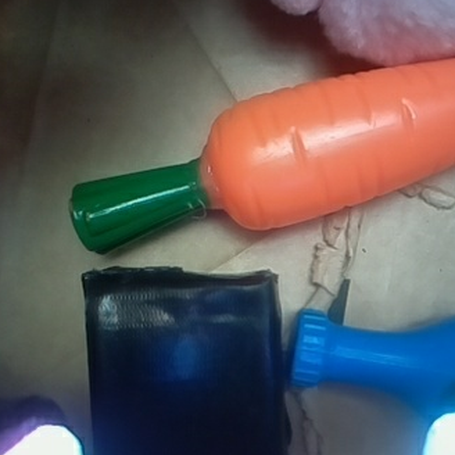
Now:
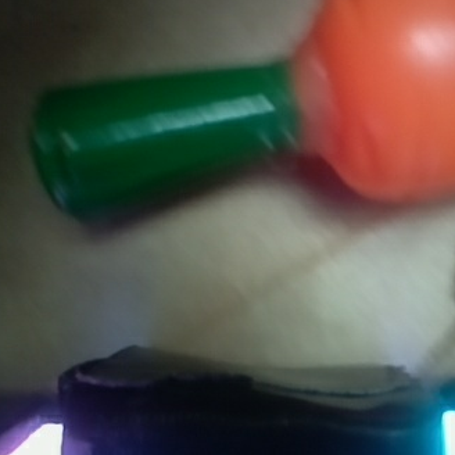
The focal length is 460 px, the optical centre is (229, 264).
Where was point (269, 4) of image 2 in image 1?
[199, 108]
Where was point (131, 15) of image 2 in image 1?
[119, 116]
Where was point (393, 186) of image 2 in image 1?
[251, 221]
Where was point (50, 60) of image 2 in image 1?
[74, 143]
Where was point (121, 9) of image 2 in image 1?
[114, 112]
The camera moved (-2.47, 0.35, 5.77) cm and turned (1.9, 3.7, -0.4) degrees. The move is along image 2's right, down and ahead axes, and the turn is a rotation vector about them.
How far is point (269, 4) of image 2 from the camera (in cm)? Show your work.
In image 1: (199, 108)
Lens distortion: too large to triangulate
Estimated depth ≈ 7.9 cm
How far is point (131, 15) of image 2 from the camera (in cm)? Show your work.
In image 1: (119, 116)
Lens distortion: too large to triangulate
Estimated depth ≈ 8.1 cm
